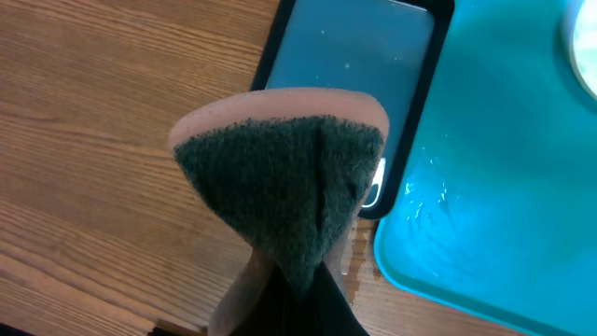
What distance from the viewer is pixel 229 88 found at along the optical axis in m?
0.375

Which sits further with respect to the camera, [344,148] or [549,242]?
[549,242]

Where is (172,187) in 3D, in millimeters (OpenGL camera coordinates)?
(-156, -23, -370)

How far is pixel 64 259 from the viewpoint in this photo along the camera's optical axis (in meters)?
0.372

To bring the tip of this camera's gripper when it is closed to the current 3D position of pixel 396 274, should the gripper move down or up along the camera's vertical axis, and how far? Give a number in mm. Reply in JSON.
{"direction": "down", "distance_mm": 86}

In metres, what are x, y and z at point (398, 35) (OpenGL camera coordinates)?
(0.118, 0.160, -0.361)

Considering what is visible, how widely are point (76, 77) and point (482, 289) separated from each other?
1.835ft

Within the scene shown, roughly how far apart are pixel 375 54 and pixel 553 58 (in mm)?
207

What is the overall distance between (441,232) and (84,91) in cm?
47.5

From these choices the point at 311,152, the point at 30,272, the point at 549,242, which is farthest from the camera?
the point at 30,272

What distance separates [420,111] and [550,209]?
0.604 ft

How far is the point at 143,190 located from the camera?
0.372 meters

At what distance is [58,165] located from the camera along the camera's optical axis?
382 millimetres

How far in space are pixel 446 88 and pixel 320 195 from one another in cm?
33.9

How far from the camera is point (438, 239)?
1.132 ft

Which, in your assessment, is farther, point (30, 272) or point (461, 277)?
point (30, 272)

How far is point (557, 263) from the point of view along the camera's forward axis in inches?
13.18

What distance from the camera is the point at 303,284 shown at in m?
0.079

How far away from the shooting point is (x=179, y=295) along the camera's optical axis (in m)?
0.360

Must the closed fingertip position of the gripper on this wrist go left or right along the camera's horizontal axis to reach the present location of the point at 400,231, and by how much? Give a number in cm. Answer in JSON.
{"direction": "right", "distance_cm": 11.7}

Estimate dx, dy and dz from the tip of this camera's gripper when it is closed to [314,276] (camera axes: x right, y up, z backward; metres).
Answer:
(0.005, 0.005, 0.016)

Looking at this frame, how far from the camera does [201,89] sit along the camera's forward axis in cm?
37.7

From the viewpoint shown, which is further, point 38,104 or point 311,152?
point 38,104

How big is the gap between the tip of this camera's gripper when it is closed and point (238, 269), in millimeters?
286

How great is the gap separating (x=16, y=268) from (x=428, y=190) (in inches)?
20.21

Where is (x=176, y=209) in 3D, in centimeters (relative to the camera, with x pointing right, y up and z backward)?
(-15.0, -5.0, -36.8)

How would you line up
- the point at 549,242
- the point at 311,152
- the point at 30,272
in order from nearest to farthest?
the point at 311,152 < the point at 549,242 < the point at 30,272
